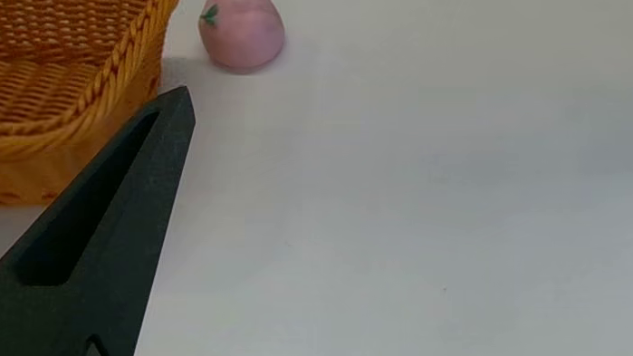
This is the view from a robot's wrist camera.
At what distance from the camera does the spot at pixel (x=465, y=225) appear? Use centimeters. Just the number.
31.4
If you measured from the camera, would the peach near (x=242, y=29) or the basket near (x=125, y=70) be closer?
basket
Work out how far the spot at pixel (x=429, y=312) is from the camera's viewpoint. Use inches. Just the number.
11.0
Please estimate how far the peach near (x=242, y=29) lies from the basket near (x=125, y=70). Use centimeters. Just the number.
10.4
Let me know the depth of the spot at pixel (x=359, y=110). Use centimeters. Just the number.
38.3
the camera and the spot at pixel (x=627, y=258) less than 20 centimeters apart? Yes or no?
No.
